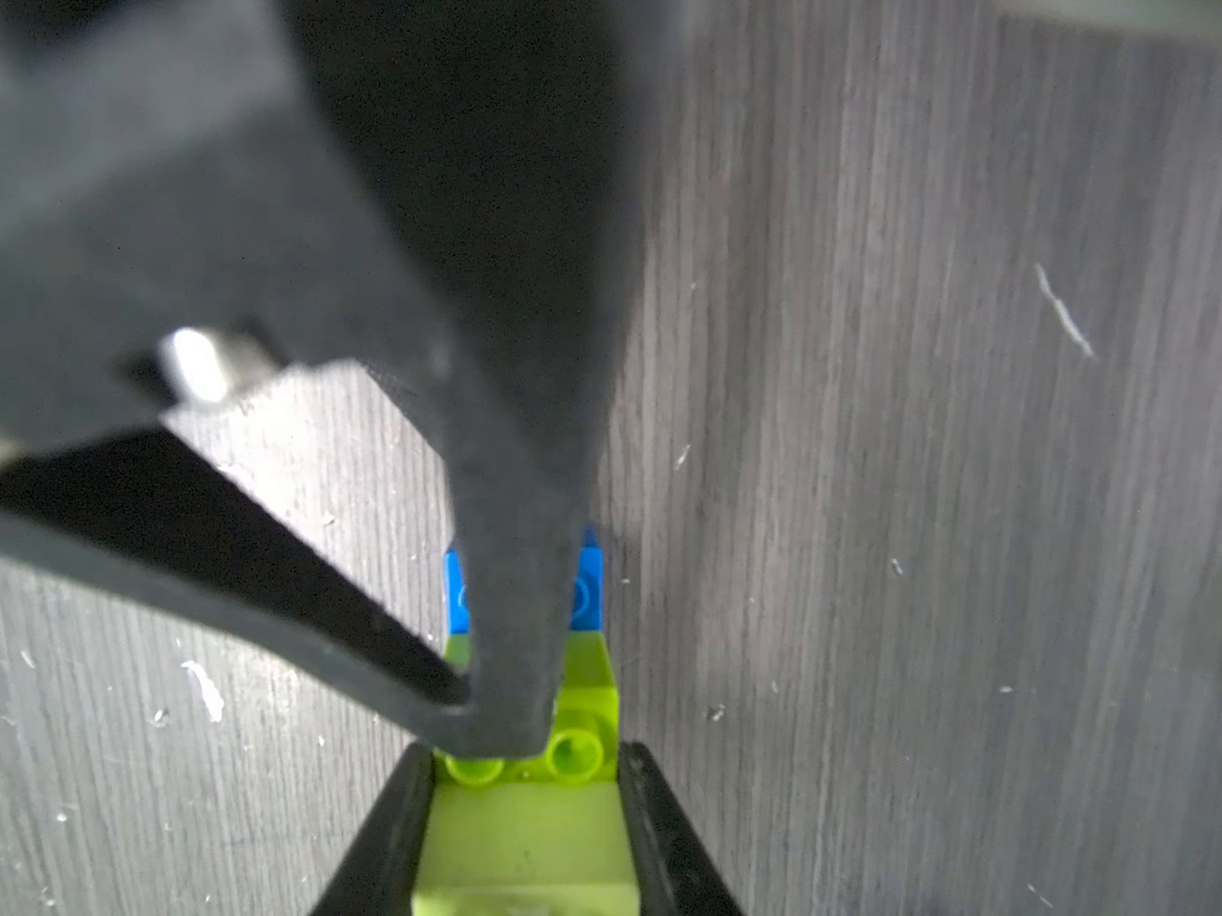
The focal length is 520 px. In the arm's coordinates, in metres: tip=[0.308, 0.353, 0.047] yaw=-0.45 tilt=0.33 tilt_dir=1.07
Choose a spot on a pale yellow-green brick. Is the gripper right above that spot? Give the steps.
Pale yellow-green brick: pixel (523, 840)
Spot straight below the gripper: (546, 768)
Error right in the picture ≈ -0.003 m
Error up in the picture ≈ 0.002 m
Picture right, in the arm's axes = (cos(yaw), sin(yaw)) = (cos(-0.45), sin(-0.45)) = (0.900, -0.435)
Picture up, in the arm's axes = (-sin(yaw), cos(yaw)) = (0.435, 0.900)
Move = error right · picture right + error up · picture up = -0.003 · (0.900, -0.435) + 0.002 · (0.435, 0.900) = (-0.002, 0.003) m
New position = tip + move = (0.308, 0.353) + (-0.002, 0.003) = (0.306, 0.356) m
Length of the move = √((-0.002)² + 0.003²) = 0.004 m
Lined up (within 0.02 m)? 0.004 < 0.02, so yes
